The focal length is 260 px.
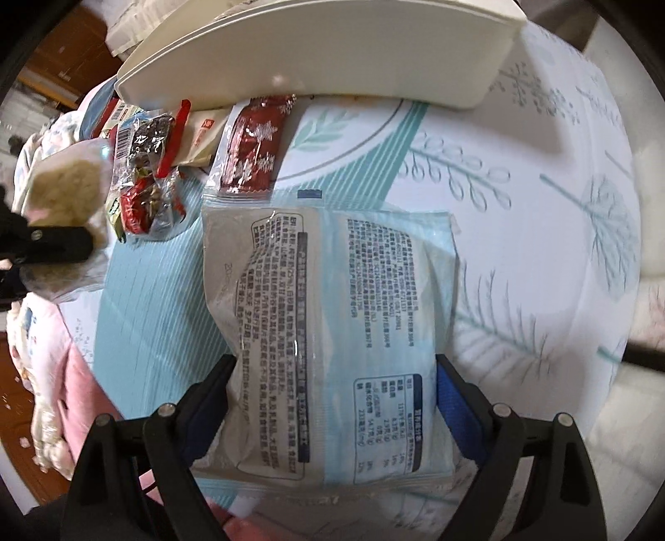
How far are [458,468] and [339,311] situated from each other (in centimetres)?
11.2

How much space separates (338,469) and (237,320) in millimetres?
70

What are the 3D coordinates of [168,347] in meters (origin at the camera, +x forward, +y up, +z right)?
(0.152, -0.044, -0.118)

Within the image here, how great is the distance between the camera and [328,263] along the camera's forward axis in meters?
0.099

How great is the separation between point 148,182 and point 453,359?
22.3 cm

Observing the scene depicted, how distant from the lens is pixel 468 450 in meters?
0.064

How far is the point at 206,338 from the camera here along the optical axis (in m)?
0.144

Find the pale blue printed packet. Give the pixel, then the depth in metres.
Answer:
(328, 316), 0.094 metres

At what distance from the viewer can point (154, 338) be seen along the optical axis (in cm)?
15.6

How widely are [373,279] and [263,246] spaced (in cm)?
4.6

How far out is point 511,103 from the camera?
0.109 m

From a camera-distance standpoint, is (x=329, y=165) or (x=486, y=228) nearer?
(x=486, y=228)

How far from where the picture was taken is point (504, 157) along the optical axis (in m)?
0.111

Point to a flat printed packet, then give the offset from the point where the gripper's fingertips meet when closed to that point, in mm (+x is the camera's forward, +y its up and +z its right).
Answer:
[333, 291], offset (-32, 34, -1)

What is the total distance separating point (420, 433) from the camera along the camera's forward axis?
0.286ft

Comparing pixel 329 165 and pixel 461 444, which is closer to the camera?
pixel 461 444

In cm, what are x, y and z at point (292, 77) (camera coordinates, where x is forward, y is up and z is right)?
(11.1, 12.3, -2.4)

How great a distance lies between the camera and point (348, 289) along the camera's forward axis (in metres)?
0.098
